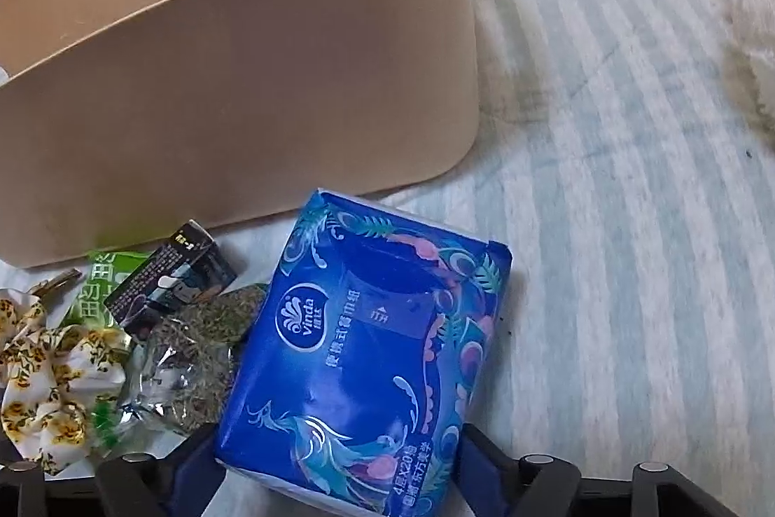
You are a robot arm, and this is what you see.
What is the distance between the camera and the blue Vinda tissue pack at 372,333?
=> around 145 millimetres
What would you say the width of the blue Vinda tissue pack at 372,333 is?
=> around 63 millimetres
